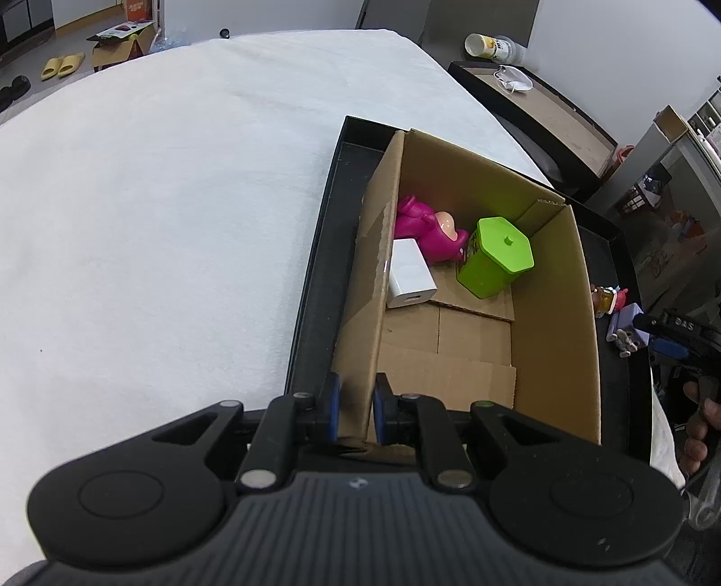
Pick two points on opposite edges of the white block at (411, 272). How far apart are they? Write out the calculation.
Real size ≈ 5.1 cm
Edge pixels: (411, 238), (411, 304)
Apparent size = 304 - 238 = 66 px
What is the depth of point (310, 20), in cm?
114.4
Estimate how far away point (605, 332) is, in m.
0.325
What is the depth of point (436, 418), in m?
0.086
